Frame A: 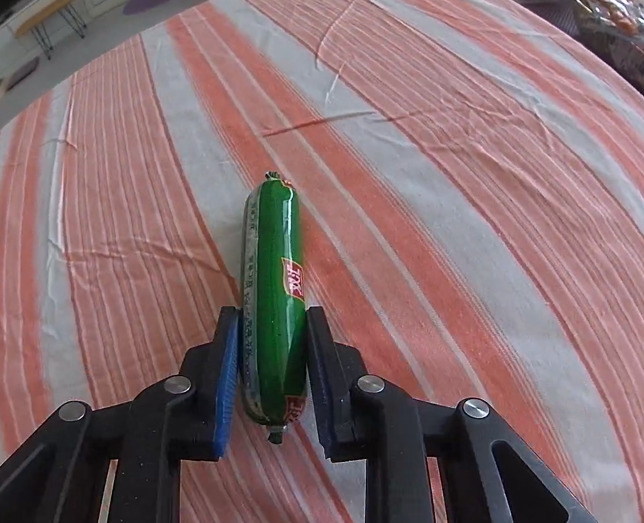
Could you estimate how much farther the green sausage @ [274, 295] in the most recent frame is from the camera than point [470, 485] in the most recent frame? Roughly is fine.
Looks like 6 centimetres.
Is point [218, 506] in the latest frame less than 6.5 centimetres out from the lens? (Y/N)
N.
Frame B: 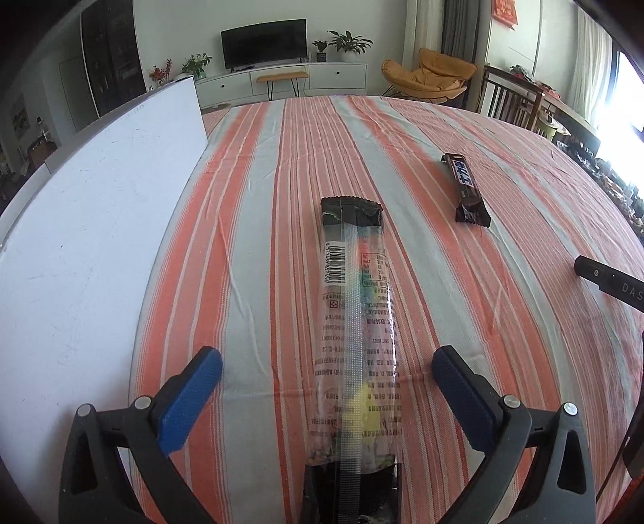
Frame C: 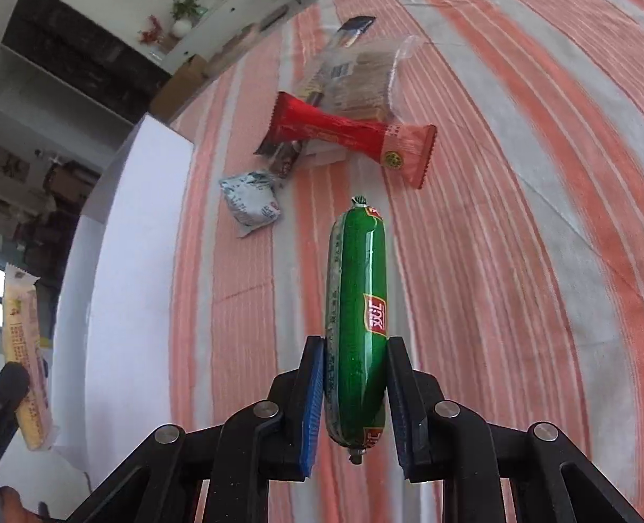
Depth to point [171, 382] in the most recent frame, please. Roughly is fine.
I'd say 31 centimetres.
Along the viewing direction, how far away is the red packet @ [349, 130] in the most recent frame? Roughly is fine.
20 centimetres, roughly.
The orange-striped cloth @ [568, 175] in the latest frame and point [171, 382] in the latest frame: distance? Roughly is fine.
That's roughly 38 centimetres.
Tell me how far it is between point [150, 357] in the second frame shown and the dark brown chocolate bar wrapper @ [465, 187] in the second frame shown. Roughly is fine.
approx 25 centimetres
